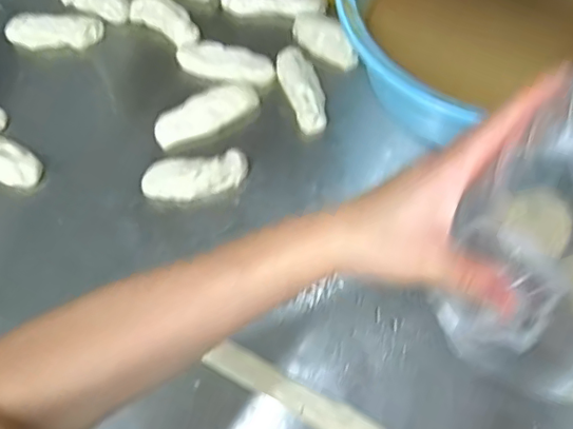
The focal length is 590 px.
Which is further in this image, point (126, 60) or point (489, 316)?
point (126, 60)

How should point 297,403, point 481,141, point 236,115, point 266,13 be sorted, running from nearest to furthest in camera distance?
point 481,141 → point 297,403 → point 236,115 → point 266,13

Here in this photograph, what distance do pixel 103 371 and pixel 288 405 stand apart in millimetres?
281

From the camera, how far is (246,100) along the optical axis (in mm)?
726

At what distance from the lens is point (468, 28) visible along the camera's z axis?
0.730m

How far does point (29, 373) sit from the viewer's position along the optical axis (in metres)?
0.313

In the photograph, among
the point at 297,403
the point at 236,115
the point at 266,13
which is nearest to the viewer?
the point at 297,403

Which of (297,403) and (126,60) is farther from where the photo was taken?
(126,60)

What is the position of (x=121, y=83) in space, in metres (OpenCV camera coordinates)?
(-0.326, -0.260, 1.179)

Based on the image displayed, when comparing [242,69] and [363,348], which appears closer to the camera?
[363,348]

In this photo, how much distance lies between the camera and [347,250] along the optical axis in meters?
0.322

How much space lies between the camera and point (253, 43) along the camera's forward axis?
0.801 metres

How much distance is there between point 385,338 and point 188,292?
1.024ft

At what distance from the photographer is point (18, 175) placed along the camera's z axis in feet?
2.231

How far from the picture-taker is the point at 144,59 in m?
1.156

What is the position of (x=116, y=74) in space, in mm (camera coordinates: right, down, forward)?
(-329, -272, 1152)

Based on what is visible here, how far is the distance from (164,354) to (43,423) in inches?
2.76

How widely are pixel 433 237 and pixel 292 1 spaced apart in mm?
576

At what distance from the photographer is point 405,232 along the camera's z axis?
0.312 m

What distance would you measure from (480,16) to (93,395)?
2.059ft

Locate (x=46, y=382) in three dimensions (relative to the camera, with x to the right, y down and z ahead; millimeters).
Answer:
(-124, 87, 310)

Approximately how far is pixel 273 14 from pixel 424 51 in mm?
208

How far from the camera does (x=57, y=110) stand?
44.52 inches
